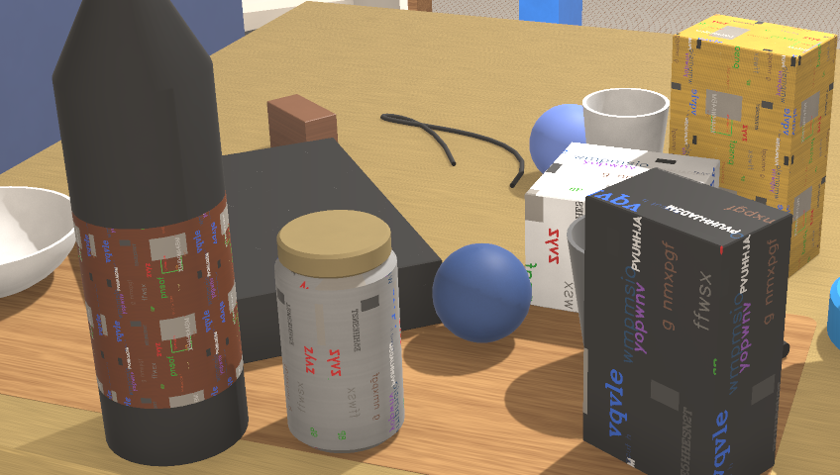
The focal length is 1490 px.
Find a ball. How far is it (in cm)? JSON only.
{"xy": [481, 293], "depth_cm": 96.5}
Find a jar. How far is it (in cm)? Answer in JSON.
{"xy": [340, 331], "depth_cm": 84.6}
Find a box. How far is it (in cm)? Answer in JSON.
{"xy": [683, 326], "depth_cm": 79.5}
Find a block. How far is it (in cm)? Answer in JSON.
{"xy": [299, 121], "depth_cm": 128.3}
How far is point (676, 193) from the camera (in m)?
0.820
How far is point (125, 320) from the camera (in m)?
0.843
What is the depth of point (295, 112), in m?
1.298
